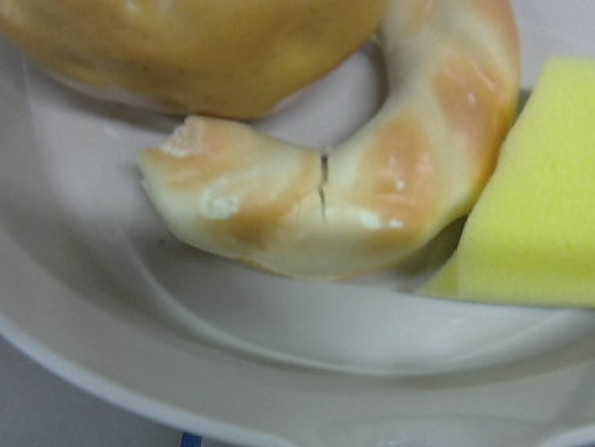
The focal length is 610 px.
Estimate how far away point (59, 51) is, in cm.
13.6
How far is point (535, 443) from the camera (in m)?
0.119
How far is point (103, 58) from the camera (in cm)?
13.4
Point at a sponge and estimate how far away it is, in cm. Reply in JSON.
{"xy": [577, 224], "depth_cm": 14.3}
